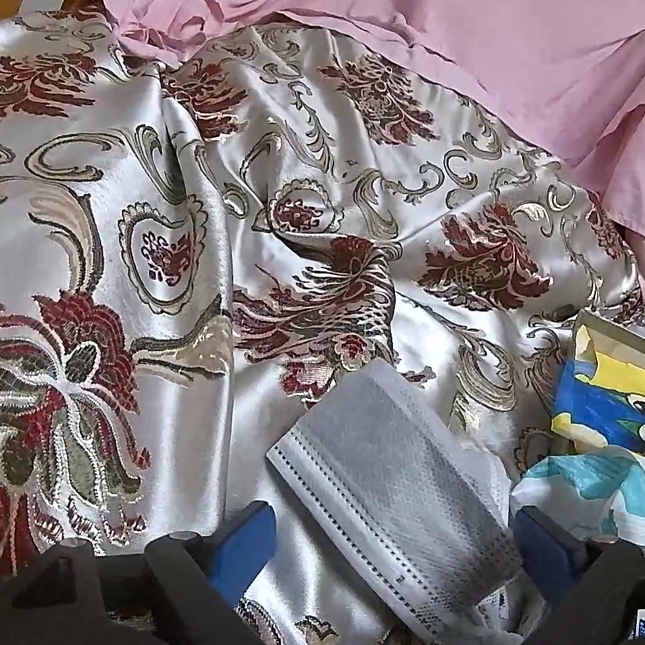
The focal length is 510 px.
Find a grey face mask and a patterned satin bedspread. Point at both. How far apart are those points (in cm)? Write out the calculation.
Grey face mask: at (413, 506), depth ≈ 14.8 cm
Patterned satin bedspread: at (113, 269), depth ≈ 15.5 cm
Offset in the image plane ≈ 13.1 cm
Depth offset = 15.5 − 14.8 = 0.7 cm
Distance = √(offset in the image plane² + depth offset²) = √(13.1² + 0.7²) = 13.1 cm
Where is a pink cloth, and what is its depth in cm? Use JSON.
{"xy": [596, 40], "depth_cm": 79.5}
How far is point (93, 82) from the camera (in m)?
0.264
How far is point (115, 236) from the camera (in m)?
0.167
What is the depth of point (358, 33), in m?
0.566
